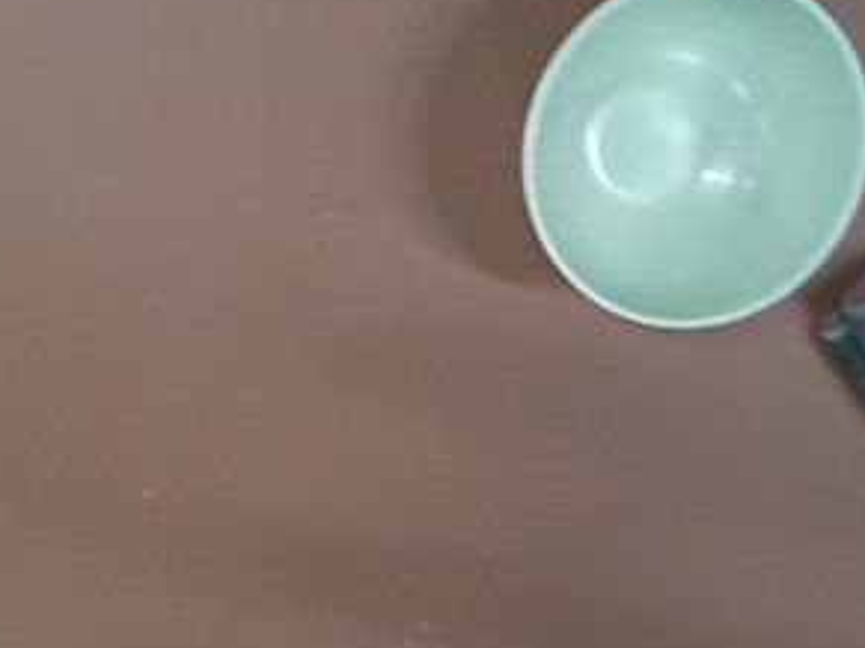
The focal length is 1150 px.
Let me know whether the green bowl exceeds 20cm in width.

nope

How far does the green bowl lie from the point of view of this shot? Tell me briefly.

Around 43.0cm.

